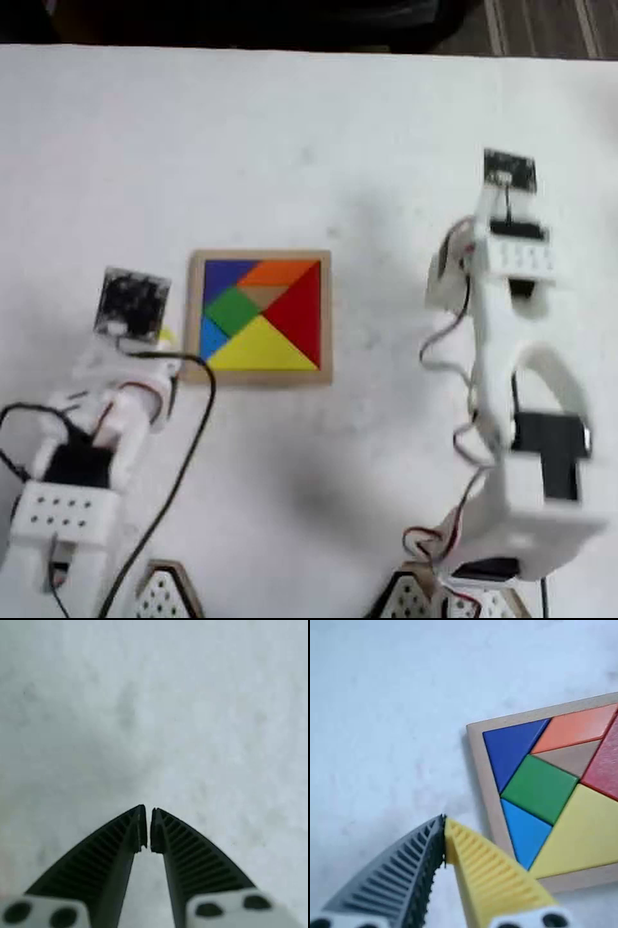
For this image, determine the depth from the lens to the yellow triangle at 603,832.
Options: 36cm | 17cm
17cm

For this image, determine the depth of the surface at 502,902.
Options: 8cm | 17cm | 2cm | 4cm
8cm

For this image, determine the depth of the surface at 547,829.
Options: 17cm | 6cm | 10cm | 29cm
17cm

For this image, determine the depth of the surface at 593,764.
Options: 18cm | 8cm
18cm

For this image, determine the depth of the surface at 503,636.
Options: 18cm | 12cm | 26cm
26cm

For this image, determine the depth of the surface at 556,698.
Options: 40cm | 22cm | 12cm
22cm

